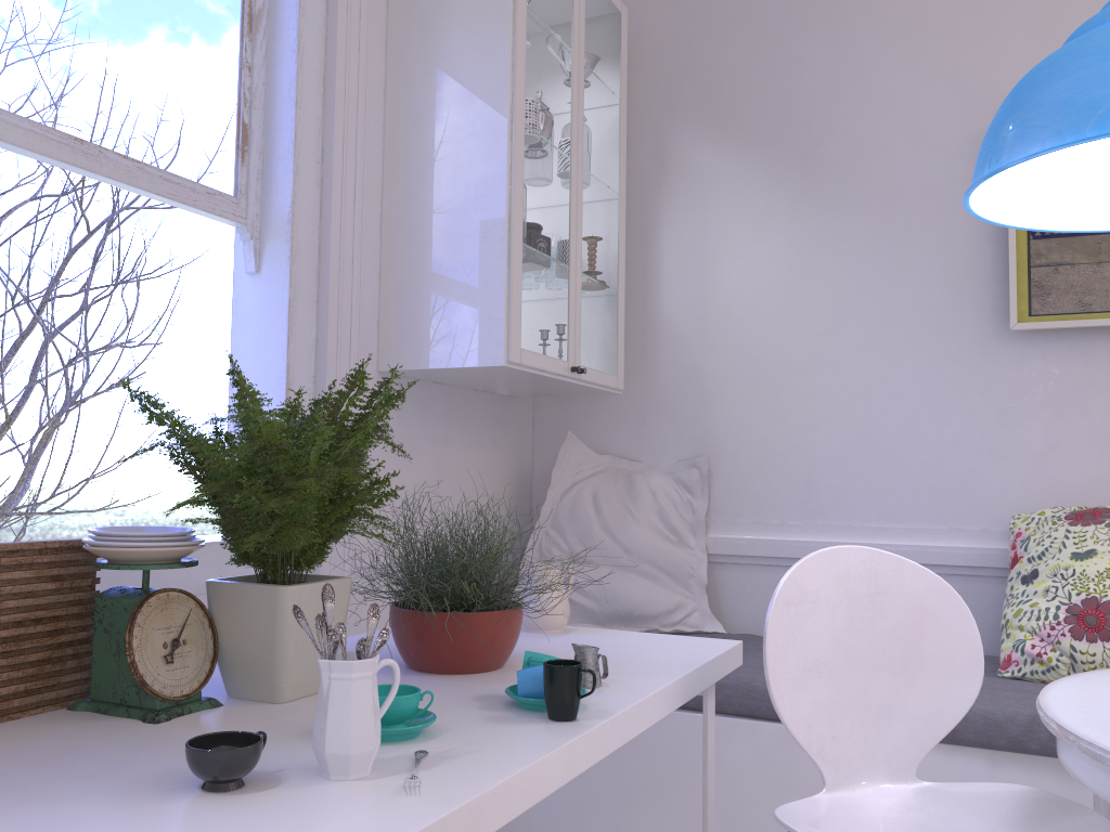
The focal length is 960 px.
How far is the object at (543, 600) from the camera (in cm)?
213.5
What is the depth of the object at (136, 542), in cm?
138.2
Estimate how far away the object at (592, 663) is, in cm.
156.5
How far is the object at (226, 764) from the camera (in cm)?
102.7
